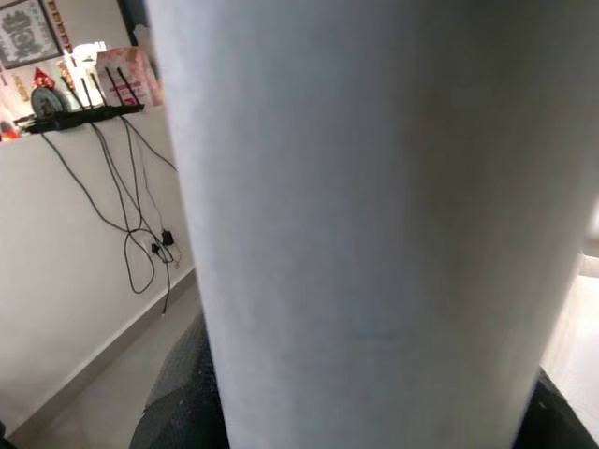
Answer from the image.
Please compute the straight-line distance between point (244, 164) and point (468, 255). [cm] 3.0 centimeters.
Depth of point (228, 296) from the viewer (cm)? 5.6 centimeters.
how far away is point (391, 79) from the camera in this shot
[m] 0.041 meters.
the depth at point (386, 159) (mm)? 44 millimeters.
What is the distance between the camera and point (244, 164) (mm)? 47 millimeters.
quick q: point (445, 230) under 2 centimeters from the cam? Nope.
